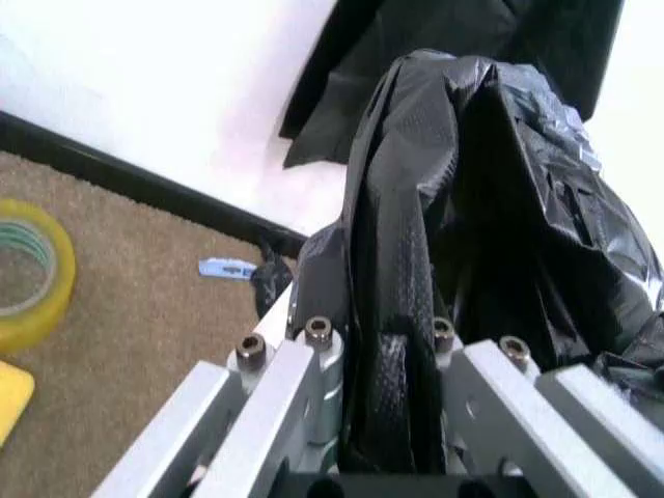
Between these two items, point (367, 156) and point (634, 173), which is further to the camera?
point (634, 173)

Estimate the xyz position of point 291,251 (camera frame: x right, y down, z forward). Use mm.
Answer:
(-72, 1, 635)

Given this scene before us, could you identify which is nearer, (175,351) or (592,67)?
(592,67)

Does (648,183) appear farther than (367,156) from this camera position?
Yes

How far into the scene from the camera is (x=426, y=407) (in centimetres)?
8.6

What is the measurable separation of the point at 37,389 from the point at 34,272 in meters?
0.10

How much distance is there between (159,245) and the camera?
509mm

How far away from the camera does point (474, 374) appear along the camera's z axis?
73mm

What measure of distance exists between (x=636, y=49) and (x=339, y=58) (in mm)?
382

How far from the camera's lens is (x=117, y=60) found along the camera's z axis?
1.197 ft

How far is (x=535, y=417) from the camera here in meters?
0.06

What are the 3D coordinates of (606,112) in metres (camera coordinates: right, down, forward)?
(0.397, -0.149, 0.480)

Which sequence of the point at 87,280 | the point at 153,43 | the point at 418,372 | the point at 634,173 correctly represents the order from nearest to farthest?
the point at 418,372 → the point at 153,43 → the point at 87,280 → the point at 634,173

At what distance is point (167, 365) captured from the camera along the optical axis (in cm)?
45.6

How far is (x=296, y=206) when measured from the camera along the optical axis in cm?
55.6

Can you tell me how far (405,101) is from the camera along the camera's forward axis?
13.1 cm

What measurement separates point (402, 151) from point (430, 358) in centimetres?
5.3

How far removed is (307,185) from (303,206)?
1.58 inches

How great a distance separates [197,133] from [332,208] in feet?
0.74

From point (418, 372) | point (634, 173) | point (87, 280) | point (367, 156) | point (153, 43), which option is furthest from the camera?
point (634, 173)

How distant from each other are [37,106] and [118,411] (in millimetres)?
286

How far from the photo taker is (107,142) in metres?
0.44

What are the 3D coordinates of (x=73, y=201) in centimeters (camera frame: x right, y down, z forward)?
(-34.7, -5.0, 45.2)
